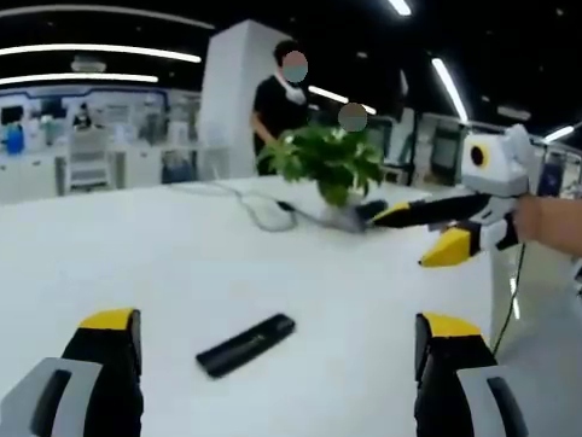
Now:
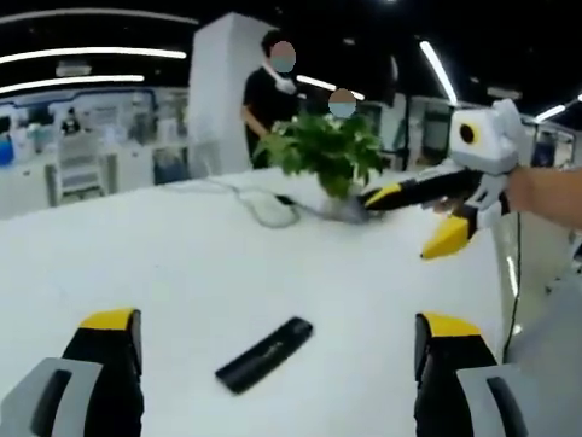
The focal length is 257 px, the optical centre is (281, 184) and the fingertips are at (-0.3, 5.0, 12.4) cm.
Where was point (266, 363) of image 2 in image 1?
[246, 353]
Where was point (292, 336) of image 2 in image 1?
[275, 331]
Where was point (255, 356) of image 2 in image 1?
[236, 346]
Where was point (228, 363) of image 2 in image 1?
[209, 349]
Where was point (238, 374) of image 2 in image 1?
[218, 361]
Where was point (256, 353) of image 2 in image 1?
[237, 343]
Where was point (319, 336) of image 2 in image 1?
[302, 333]
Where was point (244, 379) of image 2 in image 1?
[224, 365]
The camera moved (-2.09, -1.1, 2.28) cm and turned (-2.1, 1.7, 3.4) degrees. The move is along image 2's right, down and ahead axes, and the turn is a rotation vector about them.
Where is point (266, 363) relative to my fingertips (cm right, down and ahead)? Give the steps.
Same point in image 1: (246, 353)
Lens distortion: too large to triangulate
Depth by eye ≈ 25.5 cm
Right of the camera ≈ -1.8 cm
Down from the camera ≈ 21.7 cm
From the fingertips = (right, down, depth) − fingertips = (-1.8, 21.7, 25.5) − (-0.3, 5.0, 12.4) = (-1.5, 16.7, 13.1) cm
Between the fingers? no
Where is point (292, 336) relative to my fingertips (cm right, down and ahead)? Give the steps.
Same point in image 1: (275, 331)
Lens distortion: too large to triangulate
Depth by eye ≈ 30.1 cm
Right of the camera ≈ 1.5 cm
Down from the camera ≈ 20.3 cm
From the fingertips = (right, down, depth) − fingertips = (1.5, 20.3, 30.1) − (-0.3, 5.0, 12.4) = (1.8, 15.3, 17.7) cm
Between the fingers? no
